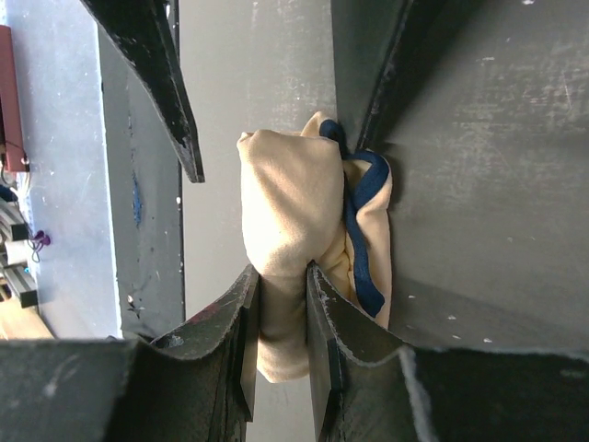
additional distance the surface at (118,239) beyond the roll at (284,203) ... 20.0cm.
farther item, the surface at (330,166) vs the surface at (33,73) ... The surface at (33,73).
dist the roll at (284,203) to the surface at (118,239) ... 25.5cm.
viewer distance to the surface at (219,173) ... 21.3cm.
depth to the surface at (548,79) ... 9.7cm.
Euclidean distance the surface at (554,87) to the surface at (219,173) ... 16.3cm.
